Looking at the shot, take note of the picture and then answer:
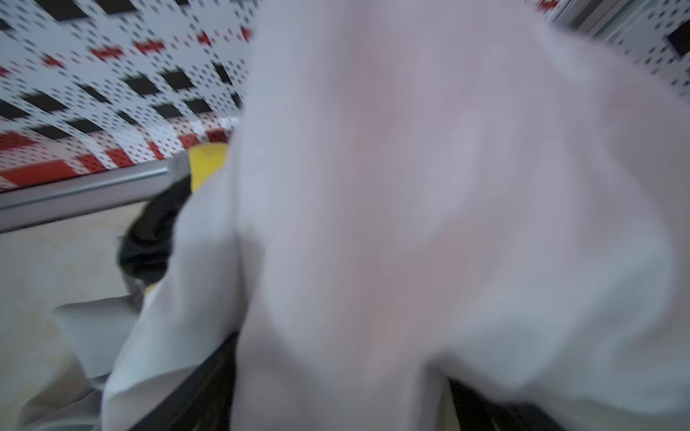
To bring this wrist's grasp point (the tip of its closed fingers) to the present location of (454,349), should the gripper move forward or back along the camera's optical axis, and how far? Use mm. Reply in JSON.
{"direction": "back", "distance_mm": 36}

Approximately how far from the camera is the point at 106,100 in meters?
0.218

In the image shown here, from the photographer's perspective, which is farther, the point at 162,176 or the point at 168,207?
the point at 162,176

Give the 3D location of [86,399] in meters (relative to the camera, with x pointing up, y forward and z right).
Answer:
(-0.133, 0.181, -0.198)

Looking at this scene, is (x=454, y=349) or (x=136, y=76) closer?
(x=454, y=349)

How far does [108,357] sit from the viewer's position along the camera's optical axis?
163mm

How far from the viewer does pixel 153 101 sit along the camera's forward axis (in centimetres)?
23.2

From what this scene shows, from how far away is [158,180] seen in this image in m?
0.272

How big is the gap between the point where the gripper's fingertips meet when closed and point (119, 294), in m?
0.257

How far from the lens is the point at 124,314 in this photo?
161 mm

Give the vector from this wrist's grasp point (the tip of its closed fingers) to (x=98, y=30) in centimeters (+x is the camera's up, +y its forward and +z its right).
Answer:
(16.8, 7.2, -17.3)

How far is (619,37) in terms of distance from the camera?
0.685ft

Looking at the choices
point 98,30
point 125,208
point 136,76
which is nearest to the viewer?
point 98,30

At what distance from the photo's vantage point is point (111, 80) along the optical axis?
20.3 centimetres

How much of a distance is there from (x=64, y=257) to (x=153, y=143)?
0.133 metres

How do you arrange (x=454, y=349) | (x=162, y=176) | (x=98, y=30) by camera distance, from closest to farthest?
(x=454, y=349) → (x=98, y=30) → (x=162, y=176)

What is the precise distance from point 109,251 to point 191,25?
0.704 ft

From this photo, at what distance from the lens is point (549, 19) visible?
0.225 meters

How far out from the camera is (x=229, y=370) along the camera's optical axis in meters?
0.071

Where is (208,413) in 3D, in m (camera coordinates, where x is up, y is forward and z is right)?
(-0.051, 0.065, -0.038)

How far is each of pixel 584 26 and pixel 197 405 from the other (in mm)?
347

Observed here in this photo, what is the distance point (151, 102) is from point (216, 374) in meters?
0.266

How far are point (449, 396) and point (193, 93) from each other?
0.289 m

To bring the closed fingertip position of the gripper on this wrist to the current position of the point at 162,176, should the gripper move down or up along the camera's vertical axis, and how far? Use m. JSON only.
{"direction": "up", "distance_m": 0.088}

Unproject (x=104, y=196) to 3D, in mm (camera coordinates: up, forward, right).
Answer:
(15, 262, -267)

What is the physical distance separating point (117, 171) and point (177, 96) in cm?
13.0

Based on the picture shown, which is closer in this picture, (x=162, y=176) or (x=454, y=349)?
(x=454, y=349)
